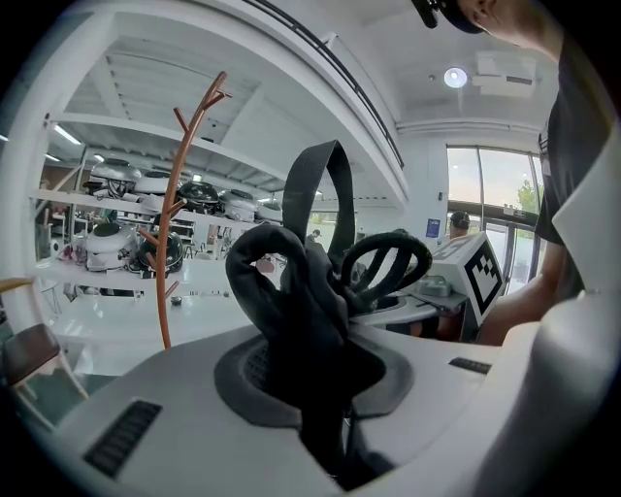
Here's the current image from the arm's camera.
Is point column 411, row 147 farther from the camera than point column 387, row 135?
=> Yep
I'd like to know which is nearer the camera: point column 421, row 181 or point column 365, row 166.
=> Point column 365, row 166
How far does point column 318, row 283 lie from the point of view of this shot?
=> 0.3 feet
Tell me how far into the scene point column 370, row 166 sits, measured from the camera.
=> 6.8 feet
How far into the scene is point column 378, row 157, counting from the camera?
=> 6.6 feet
